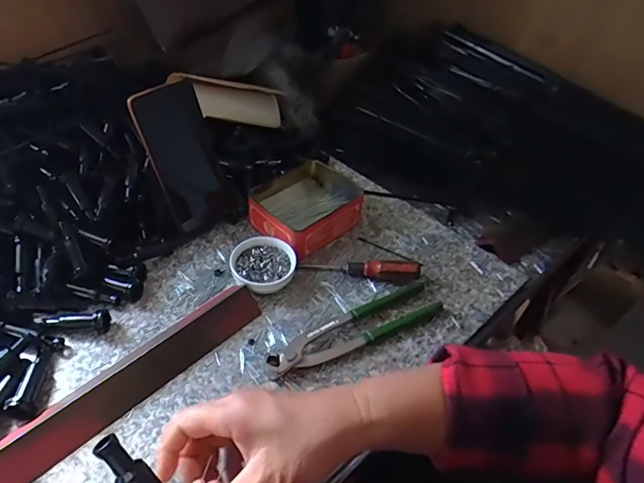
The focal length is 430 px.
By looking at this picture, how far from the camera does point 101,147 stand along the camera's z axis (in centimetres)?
51.0

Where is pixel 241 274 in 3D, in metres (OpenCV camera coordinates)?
(-0.090, 0.036, 0.471)

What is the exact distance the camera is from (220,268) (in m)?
0.499

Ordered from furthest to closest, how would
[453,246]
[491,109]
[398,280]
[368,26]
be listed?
[368,26]
[491,109]
[453,246]
[398,280]

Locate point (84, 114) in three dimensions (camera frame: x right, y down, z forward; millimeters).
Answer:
(-295, -158, 510)

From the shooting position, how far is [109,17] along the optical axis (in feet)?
1.894

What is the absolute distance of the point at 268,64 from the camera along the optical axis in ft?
2.410

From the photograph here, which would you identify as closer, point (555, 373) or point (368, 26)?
point (555, 373)

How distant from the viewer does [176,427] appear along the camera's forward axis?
27.3cm

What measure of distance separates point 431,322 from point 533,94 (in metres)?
0.401

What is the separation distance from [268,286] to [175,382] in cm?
13.4

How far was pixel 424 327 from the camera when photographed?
46.6cm

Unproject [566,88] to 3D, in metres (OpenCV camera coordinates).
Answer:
(0.347, -0.220, 0.656)

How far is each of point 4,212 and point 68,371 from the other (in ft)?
0.715

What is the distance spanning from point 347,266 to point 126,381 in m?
0.264

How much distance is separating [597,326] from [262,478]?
1453 mm

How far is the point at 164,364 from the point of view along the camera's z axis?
15.63 inches

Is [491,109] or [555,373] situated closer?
[555,373]

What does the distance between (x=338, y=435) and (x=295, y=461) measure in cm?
3.2

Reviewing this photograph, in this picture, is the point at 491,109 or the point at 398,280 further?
the point at 491,109

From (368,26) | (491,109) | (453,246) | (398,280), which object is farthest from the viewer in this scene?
(368,26)

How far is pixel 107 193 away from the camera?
489 millimetres

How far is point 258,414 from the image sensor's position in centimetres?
27.0
